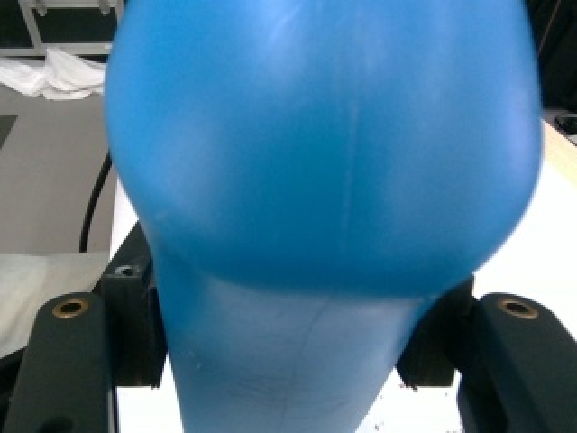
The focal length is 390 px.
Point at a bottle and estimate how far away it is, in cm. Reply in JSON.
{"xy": [320, 181], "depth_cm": 4.3}
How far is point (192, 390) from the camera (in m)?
0.08
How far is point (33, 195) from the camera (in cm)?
140.5
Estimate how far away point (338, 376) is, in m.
0.07
